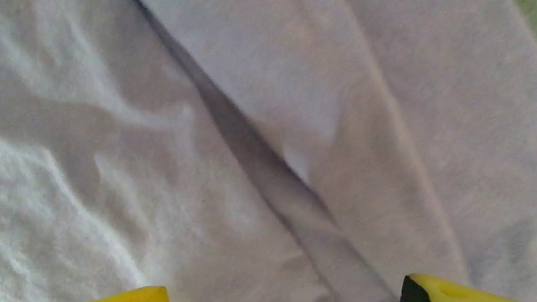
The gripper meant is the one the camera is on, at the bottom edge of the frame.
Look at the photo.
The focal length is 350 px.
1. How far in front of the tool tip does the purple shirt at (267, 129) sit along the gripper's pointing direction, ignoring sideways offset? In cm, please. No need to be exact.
5
